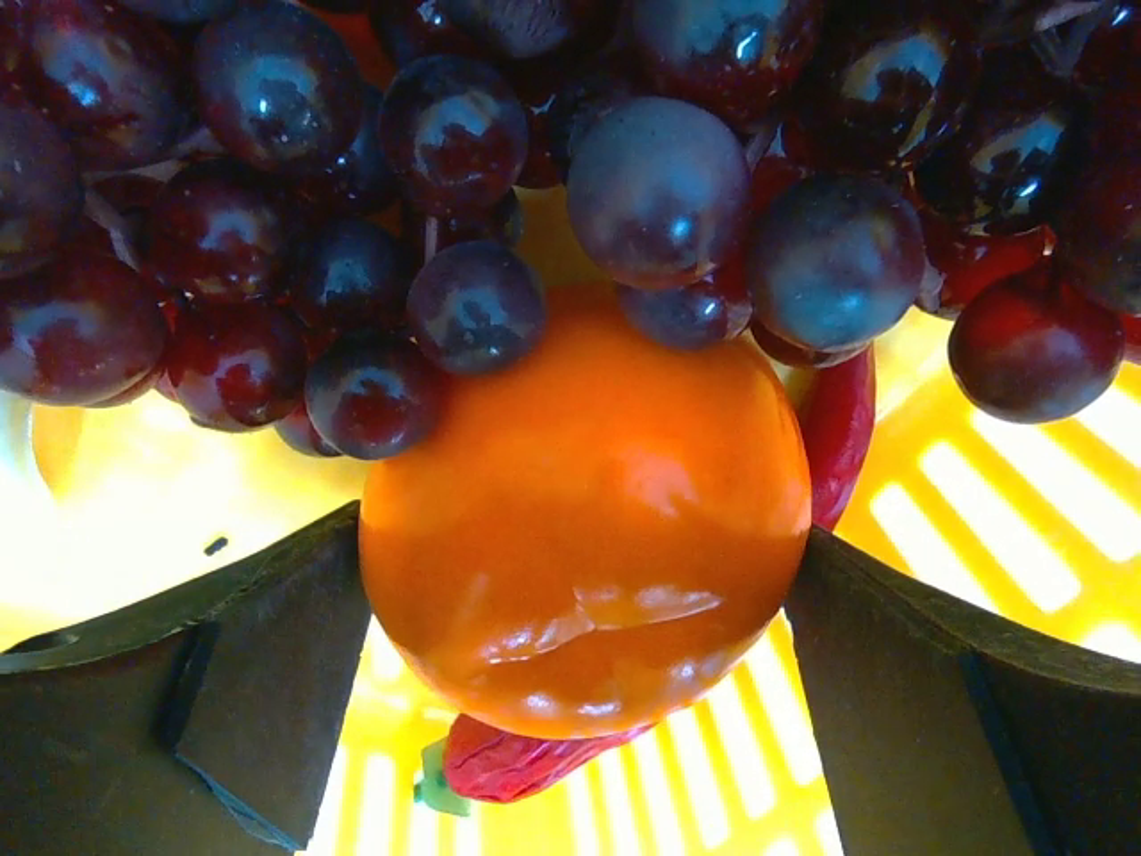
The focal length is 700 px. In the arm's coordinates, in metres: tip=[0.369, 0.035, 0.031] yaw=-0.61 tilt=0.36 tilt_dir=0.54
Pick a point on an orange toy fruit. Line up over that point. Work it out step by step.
Orange toy fruit: at (580, 551)
Where the gripper would land: (577, 520)
Gap right in the image: about -0.005 m
Gap up in the image: about 0.026 m (measured parallel to the ground, though from here the point appears below the landing spot)
Image right, in the arm's axes = (cos(yaw), sin(yaw)) = (cos(-0.61), sin(-0.61)) = (0.820, -0.573)
Image up, in the arm's axes = (-sin(yaw), cos(yaw)) = (0.573, 0.820)
Move = gap right * image right + gap up * image up = -0.005 * (0.820, -0.573) + 0.026 * (0.573, 0.820) = (0.011, 0.024) m
Target = tip + move = (0.369, 0.035) + (0.011, 0.024) = (0.380, 0.059) m
Distance to move = sqrt(0.011^2 + 0.024^2) = 0.026 m
Lined up before the move (within 0.02 m)? 0.026 >= 0.02, so no
